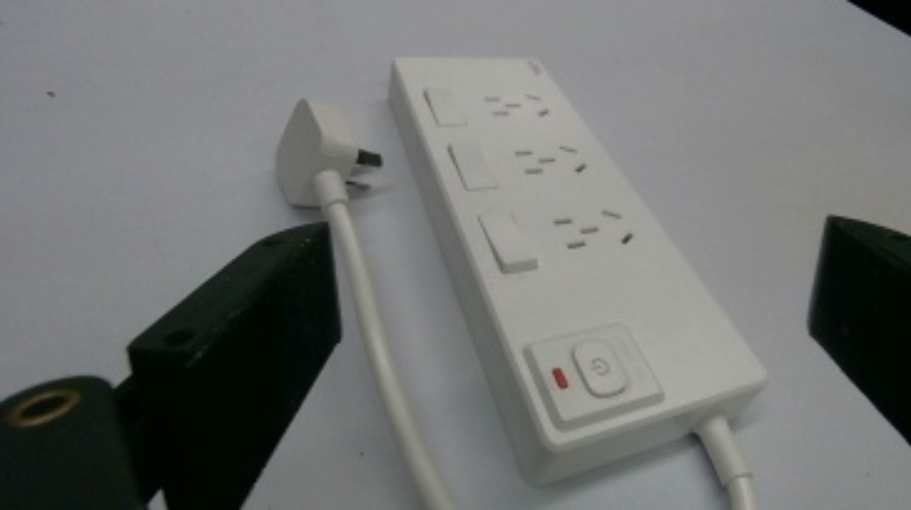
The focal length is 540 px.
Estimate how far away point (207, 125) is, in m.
0.251
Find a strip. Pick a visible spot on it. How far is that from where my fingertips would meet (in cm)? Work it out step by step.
Where the fingertips would meet: at (564, 247), depth ≈ 11.4 cm
Strip: at (568, 250), depth ≈ 20.6 cm
Ahead = object depth - fingertip depth = 20.6 - 11.4 = 9.2 cm
Right of the fingertips ≈ 1.0 cm
Down from the fingertips ≈ 0.7 cm
Total distance = √(ahead² + right² + down²) = √(9.2² + 1.0² + 0.7²) = 9.3 cm
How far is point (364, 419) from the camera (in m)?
0.168
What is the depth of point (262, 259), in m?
0.082
